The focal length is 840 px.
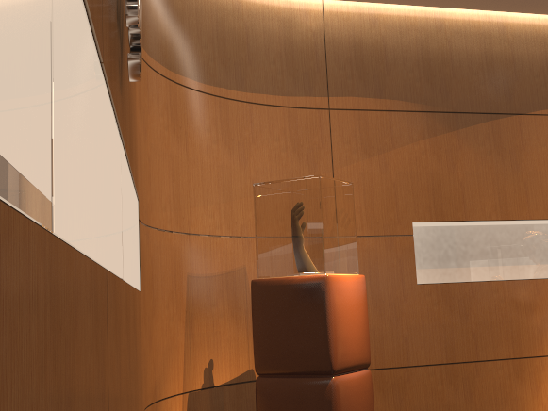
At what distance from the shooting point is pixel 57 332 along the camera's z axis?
34.3 inches

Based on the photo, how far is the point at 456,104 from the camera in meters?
5.71

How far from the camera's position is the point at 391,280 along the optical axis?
5.40m

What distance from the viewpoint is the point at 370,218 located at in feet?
17.7

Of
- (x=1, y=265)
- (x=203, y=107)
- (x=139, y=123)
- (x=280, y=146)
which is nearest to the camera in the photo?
(x=1, y=265)

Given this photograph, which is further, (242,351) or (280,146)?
(280,146)

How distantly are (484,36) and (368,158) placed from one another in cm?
130

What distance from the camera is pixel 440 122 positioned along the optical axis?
5654mm

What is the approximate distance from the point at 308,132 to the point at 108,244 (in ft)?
12.0

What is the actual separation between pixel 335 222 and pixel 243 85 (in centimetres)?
125

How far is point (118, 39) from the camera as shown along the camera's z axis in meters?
2.27

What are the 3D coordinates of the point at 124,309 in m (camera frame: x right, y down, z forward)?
(-0.40, 0.28, 2.26)

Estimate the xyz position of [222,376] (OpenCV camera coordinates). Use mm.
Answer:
(-289, 950, 4705)

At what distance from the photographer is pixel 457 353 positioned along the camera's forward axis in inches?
216

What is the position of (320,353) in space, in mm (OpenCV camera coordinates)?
(225, 716, 4108)

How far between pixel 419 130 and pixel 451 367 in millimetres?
1559

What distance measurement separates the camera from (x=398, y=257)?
543 cm

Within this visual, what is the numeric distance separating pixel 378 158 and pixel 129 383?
3.35 m

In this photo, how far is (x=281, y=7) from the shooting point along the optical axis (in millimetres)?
5371

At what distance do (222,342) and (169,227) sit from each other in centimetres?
79

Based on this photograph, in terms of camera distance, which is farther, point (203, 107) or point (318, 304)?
point (203, 107)

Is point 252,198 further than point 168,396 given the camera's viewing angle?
Yes

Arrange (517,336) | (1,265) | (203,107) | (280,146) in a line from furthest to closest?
(517,336), (280,146), (203,107), (1,265)
